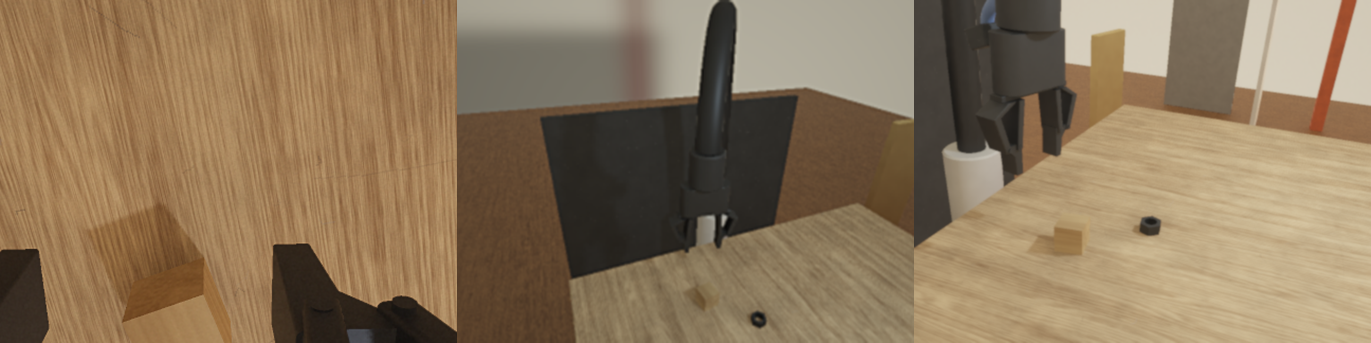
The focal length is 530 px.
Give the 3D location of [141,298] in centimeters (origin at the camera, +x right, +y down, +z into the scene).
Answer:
(-3.5, 5.2, 21.3)

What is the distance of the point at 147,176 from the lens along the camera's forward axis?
220 millimetres

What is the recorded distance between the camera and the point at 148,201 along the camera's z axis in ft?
0.730

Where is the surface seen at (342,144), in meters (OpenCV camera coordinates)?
(0.047, -0.011, 0.219)

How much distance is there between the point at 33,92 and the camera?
20.9 cm

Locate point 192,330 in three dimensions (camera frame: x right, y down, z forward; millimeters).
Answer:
(-14, 61, 202)

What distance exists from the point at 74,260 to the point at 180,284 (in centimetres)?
5.0

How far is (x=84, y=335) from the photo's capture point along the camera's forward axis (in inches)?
9.39

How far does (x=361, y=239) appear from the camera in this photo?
0.757 ft

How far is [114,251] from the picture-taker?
0.228 m

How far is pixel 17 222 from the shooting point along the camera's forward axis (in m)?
0.223

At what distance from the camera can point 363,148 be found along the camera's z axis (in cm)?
22.0

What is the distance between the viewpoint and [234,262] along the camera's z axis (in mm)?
231
